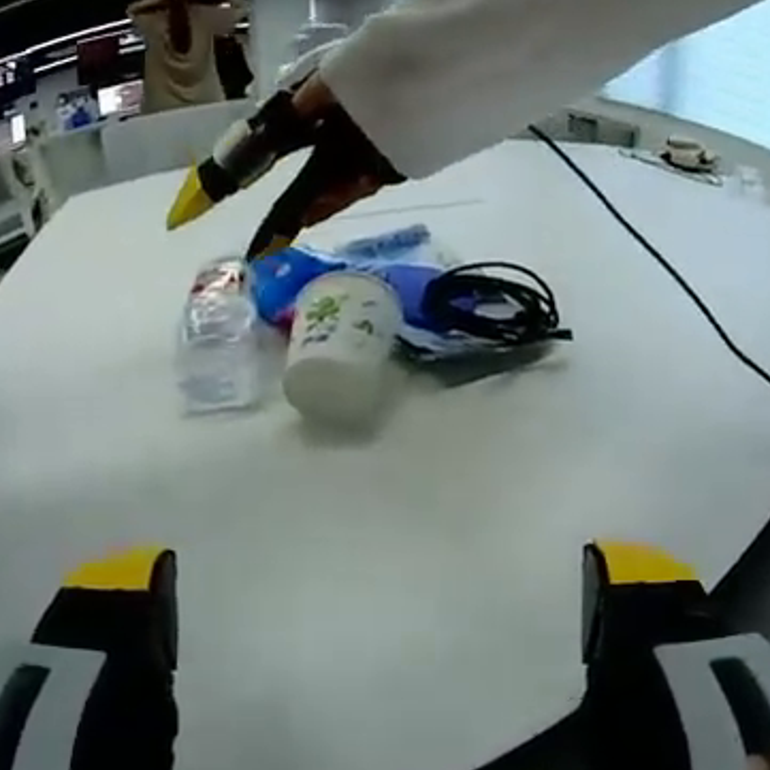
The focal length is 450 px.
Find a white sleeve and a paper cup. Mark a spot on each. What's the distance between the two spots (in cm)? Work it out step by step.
White sleeve: at (491, 15), depth ≈ 18.4 cm
Paper cup: at (350, 316), depth ≈ 26.2 cm
Gap across the image ≈ 17.5 cm
Depth gap = 26.2 - 18.4 = 7.8 cm
Distance = √(gap across the image² + depth gap²) = √(17.5² + 7.8²) = 19.2 cm
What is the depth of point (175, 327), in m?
0.367
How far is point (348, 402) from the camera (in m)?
0.248
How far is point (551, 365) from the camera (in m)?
0.320
